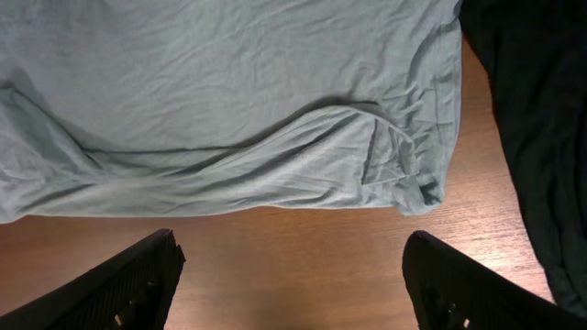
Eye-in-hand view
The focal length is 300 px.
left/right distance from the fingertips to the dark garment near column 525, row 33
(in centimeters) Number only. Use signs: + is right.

+24.5

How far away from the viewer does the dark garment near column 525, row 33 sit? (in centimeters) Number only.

31.1

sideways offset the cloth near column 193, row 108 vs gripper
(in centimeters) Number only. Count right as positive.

-13.1

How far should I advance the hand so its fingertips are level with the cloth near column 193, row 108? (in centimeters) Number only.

31.5

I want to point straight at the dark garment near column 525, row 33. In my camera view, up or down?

up

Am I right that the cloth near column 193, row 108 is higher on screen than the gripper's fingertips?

yes

